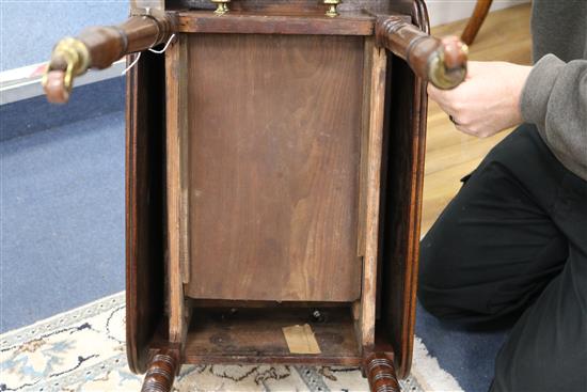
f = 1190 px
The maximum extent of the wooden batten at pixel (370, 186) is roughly 0.4 m.
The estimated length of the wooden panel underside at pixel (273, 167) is 0.4 m.
